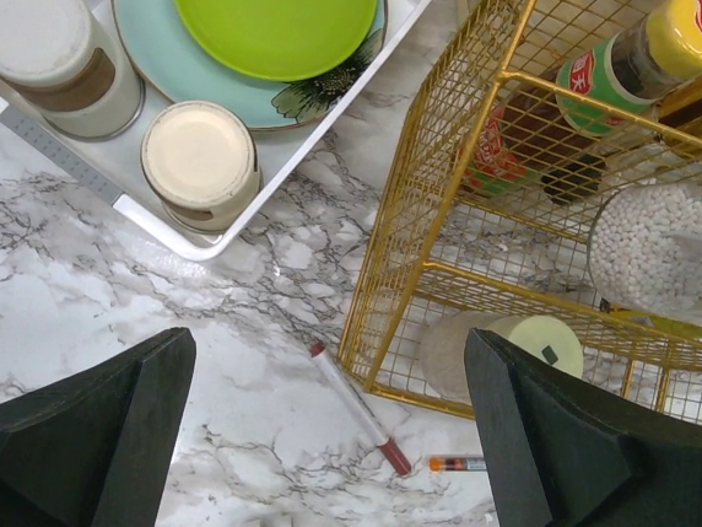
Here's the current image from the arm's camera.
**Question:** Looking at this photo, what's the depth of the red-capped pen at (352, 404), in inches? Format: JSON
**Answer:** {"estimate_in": 14.4}

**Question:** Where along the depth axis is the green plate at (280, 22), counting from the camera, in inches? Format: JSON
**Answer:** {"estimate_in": 14.6}

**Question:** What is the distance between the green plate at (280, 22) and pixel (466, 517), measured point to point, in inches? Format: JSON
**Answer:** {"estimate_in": 16.4}

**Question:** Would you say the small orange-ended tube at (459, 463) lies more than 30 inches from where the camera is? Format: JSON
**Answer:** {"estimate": false}

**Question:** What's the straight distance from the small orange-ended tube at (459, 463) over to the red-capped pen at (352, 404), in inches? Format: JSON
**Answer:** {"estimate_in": 3.9}

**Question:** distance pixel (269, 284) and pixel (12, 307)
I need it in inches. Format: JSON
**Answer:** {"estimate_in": 7.2}

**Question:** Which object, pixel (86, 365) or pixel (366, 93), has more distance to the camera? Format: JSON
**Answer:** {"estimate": "pixel (366, 93)"}

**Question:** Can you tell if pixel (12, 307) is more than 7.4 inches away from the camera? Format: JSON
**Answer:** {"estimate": true}

